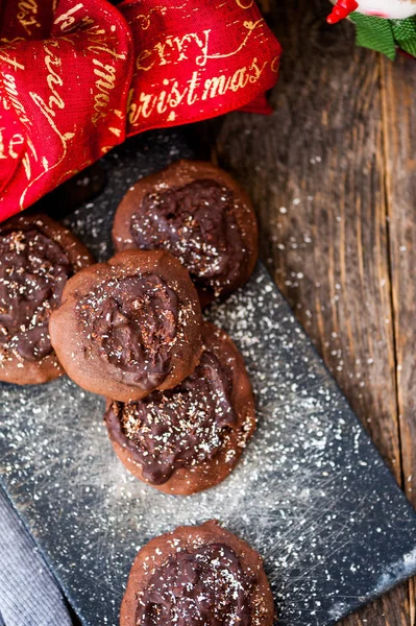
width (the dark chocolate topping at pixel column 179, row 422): 5 cm
